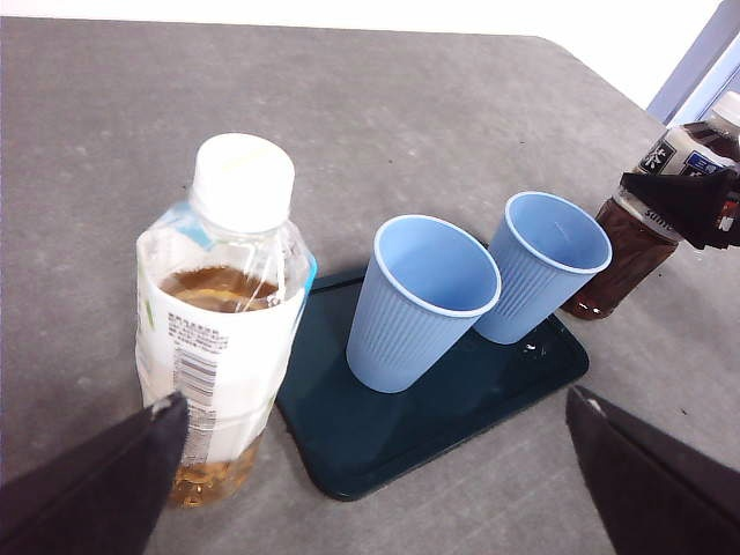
### For the TCP to reach the white cap at (243,182), what translation is needed in the TCP frame?
Options: 4.2 cm left, then 4.3 cm up, then 5.3 cm forward | 4.2 cm left, then 4.3 cm down, then 5.3 cm forward | 4.2 cm right, then 4.3 cm down, then 5.3 cm forward | 4.2 cm right, then 4.3 cm up, then 5.3 cm forward
4.2 cm left, then 4.3 cm up, then 5.3 cm forward

### Aligning with the dark bottle. Lateral correction? Vertical correction?
Options: 22.3 cm right, then 2.8 cm down | 22.3 cm left, then 2.8 cm down | 22.3 cm right, then 2.8 cm up | 22.3 cm left, then 2.8 cm up
22.3 cm right, then 2.8 cm up

### Tell me whether the jaws would still fall short of the blue cup at (433,280) once pushed 47 cm along their axis.
Options: Yes | No
No

### To get my fingers lined up with the blue cup at (433,280), which way and how far do I move sideways?
Options: 3.7 cm left | 3.7 cm right
3.7 cm right

### What's the along-axis gap between the gripper tips and the dark bottle?
Options: 15.5 cm | 26.9 cm
26.9 cm

